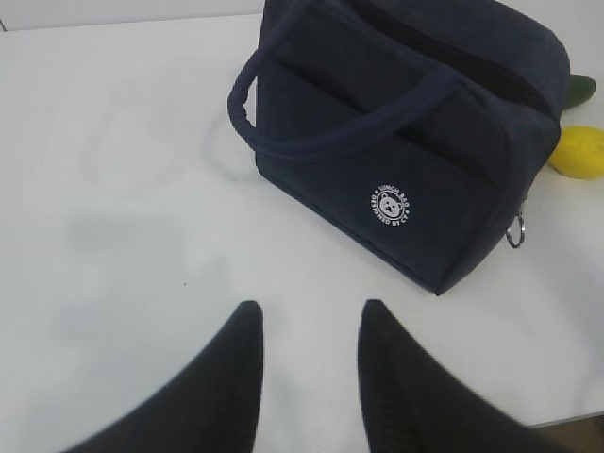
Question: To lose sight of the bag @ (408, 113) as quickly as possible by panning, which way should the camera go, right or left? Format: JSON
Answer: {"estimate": "left"}

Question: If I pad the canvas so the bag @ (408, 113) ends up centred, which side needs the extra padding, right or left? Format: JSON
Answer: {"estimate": "right"}

